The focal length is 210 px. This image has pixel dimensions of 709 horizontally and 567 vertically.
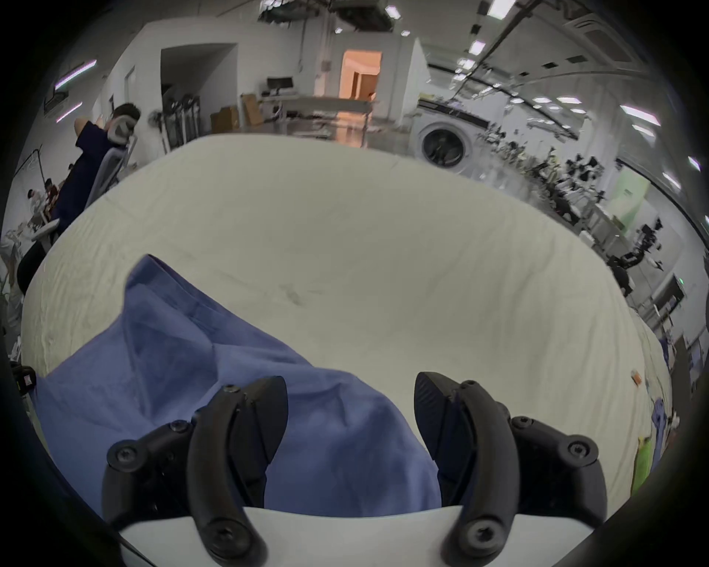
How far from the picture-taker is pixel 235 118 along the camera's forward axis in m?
3.29

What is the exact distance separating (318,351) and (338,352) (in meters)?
0.02

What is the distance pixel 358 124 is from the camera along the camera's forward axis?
415.0 centimetres

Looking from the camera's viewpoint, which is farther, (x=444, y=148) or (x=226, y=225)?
(x=444, y=148)

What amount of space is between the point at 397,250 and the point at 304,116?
6.42 m

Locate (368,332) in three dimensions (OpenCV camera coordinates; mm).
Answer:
(12, 43, 180)

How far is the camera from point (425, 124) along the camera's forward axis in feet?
4.11

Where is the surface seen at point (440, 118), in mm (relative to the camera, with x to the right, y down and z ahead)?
(643, -1242, 1169)

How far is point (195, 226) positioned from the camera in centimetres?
25.2

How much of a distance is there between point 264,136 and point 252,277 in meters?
0.75

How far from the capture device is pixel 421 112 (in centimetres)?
118.8

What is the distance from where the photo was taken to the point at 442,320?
19.5 centimetres

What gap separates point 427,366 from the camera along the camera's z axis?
0.16 metres

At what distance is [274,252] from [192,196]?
275 mm

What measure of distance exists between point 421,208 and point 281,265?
0.25 m

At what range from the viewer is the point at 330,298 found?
7.82 inches

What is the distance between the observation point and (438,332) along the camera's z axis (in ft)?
0.61

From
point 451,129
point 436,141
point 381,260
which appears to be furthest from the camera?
point 436,141

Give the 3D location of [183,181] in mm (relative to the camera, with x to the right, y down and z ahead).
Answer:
(-418, -252, 359)

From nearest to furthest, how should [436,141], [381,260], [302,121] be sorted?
[381,260] → [436,141] → [302,121]

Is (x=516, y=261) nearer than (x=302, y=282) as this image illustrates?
No

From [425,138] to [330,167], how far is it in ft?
4.74

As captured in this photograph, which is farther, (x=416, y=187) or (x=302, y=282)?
(x=416, y=187)
